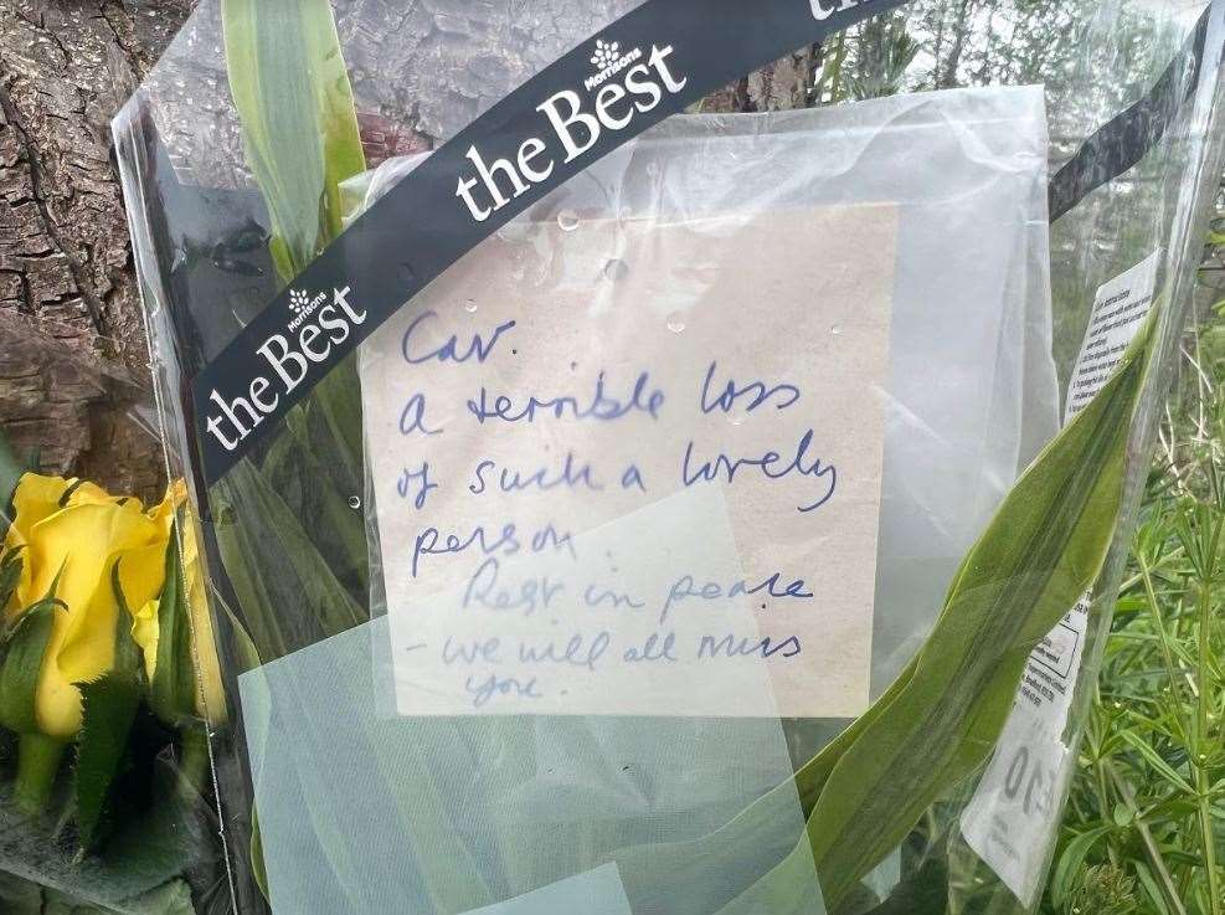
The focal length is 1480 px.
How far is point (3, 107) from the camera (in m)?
0.364
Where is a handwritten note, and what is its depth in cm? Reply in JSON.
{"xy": [636, 466], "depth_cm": 24.6}
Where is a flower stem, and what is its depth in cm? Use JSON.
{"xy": [36, 771], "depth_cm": 27.4}
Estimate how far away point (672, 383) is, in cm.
24.1
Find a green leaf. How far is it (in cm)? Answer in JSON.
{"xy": [953, 663], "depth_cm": 23.7}
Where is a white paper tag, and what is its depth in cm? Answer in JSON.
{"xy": [1055, 664], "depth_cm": 26.1}
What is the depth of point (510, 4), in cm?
23.9
